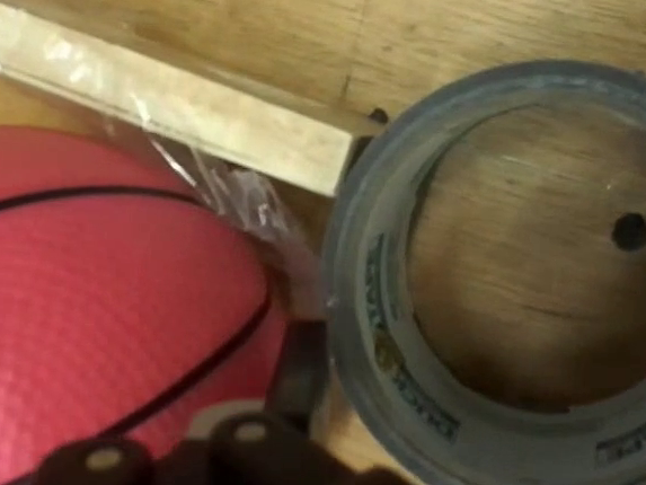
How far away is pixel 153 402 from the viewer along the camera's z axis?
0.14 m

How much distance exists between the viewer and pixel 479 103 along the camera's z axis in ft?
0.52

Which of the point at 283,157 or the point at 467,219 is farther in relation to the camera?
the point at 467,219

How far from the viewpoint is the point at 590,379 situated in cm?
20.5

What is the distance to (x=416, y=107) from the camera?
161 mm

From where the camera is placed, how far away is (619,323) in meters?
0.20

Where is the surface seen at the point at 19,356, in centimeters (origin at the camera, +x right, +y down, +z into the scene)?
(-4.7, 1.8, 13.5)

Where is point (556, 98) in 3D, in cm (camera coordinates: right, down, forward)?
(4.5, -2.7, 15.4)

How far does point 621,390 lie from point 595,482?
4.5 centimetres

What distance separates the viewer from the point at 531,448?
0.603ft

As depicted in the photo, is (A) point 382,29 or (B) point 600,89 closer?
(B) point 600,89

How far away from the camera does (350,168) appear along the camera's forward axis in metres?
0.16

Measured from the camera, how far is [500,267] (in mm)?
207

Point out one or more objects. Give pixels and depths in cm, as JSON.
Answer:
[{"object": "grey duct tape roll", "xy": [539, 469], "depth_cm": 17.4}]

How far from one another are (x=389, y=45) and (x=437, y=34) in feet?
0.04

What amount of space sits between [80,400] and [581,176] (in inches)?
4.95

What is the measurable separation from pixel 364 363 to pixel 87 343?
0.193ft
